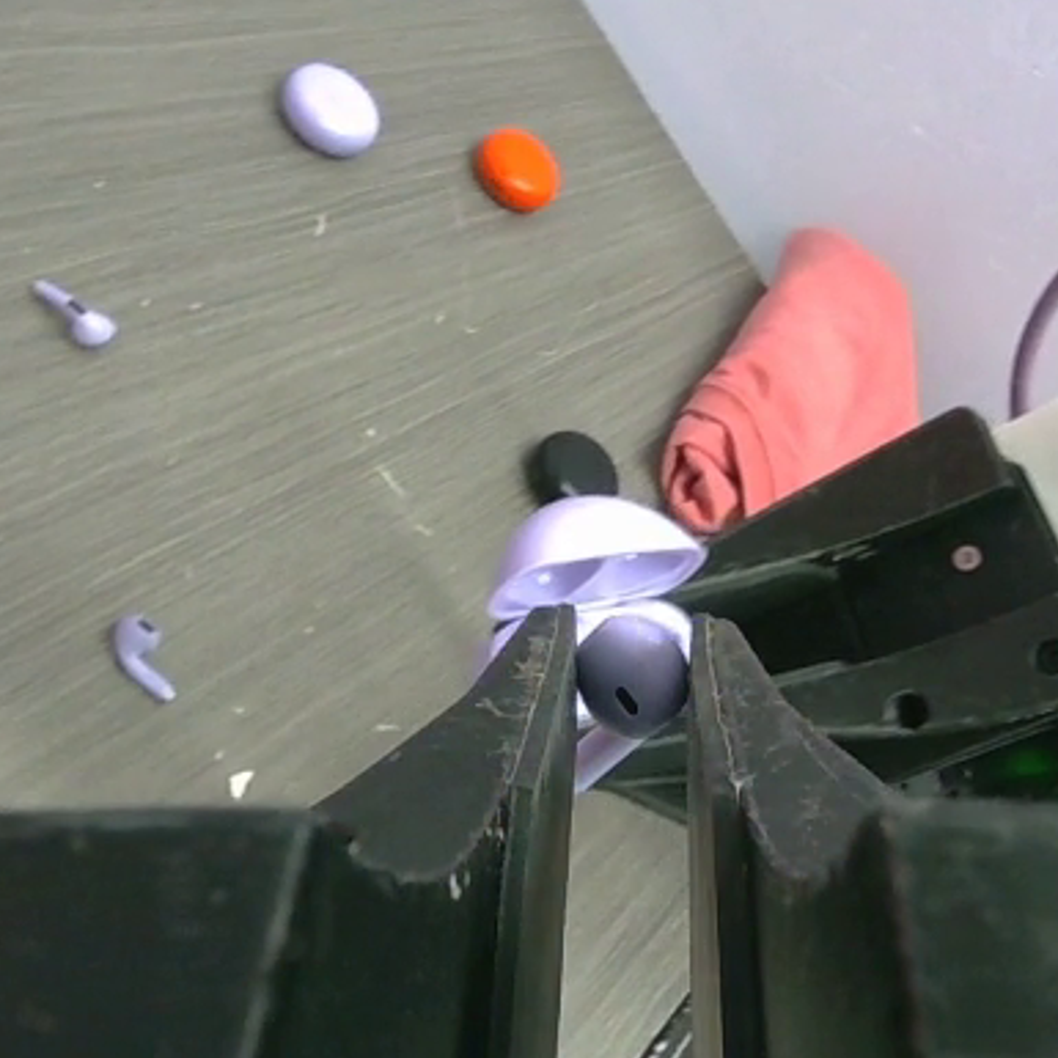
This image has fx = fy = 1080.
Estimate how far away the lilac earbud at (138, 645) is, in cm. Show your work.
Real size ≈ 2.9 cm
Edge pixels: (131, 617), (150, 694)
Size in the image = √((150 − 131)² + (694 − 617)²) = 79 px
Depth = focal length × real size ÷ size in the image = 1080 × 2.9 ÷ 79 = 39.6 cm
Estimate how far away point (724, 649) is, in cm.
12.6
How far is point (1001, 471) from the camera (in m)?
0.242
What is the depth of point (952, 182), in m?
0.720
